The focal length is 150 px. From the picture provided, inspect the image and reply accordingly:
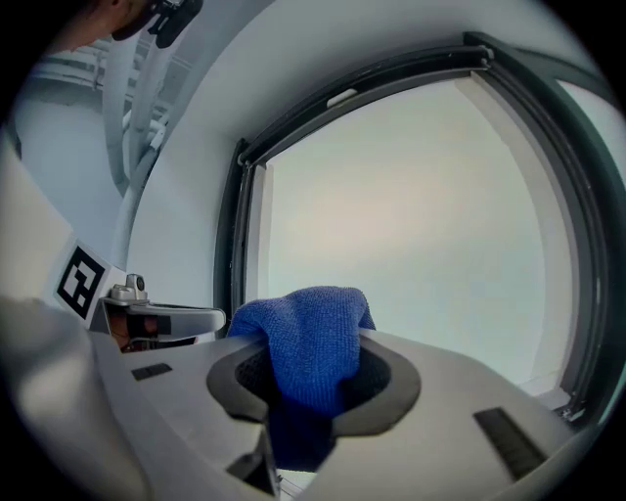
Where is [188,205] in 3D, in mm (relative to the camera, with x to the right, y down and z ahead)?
(-389, -141, 369)

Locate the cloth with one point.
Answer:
(310, 344)

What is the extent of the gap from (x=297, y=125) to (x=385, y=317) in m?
0.524

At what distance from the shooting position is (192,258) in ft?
1.217

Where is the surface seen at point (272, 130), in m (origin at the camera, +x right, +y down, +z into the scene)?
(-0.128, -0.377, 0.377)

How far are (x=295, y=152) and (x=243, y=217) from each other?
0.287 metres

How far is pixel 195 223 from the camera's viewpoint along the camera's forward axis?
0.386 m

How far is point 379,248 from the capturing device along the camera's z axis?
0.265 metres

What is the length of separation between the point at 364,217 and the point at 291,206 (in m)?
0.219

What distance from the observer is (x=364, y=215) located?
11.42 inches

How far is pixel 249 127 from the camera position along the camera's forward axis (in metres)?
0.465

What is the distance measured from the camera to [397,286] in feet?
0.775

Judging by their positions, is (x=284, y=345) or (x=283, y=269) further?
(x=283, y=269)

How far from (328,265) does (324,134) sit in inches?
15.73

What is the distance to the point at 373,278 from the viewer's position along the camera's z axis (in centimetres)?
26.4

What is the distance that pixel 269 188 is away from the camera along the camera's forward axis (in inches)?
19.60

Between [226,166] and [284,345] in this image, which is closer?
[284,345]

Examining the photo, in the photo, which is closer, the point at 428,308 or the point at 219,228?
the point at 428,308
